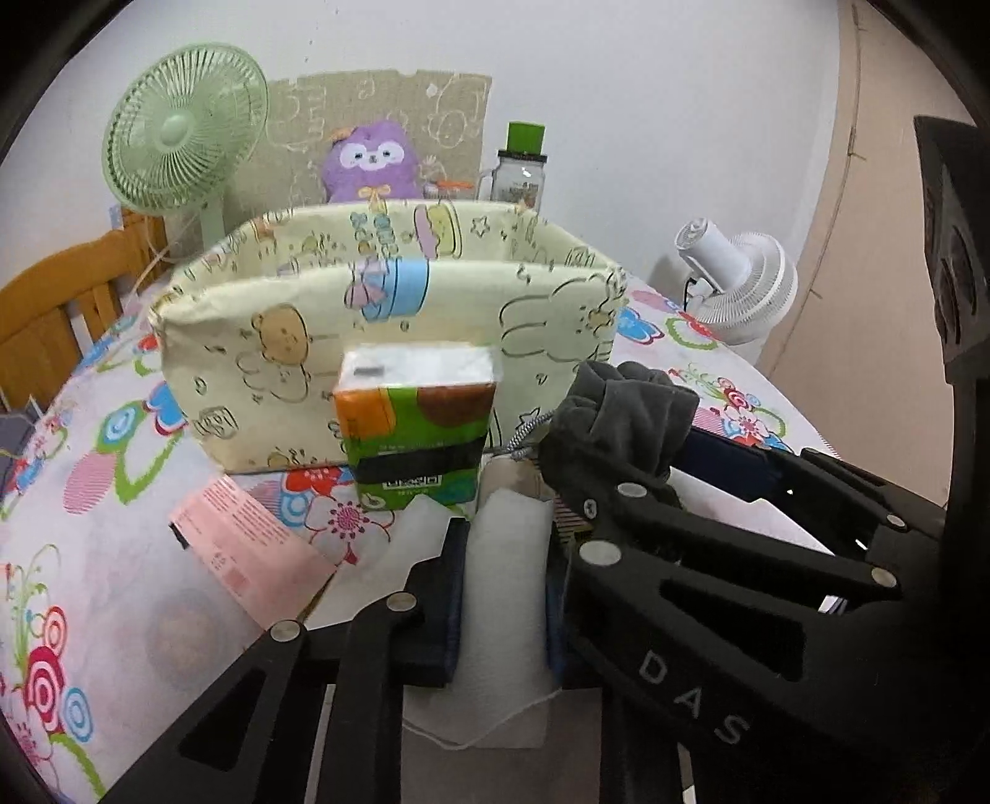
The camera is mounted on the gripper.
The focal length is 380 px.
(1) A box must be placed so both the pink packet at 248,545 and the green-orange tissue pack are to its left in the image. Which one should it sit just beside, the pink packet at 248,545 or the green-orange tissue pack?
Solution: the green-orange tissue pack
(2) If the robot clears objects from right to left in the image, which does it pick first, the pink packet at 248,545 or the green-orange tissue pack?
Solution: the green-orange tissue pack
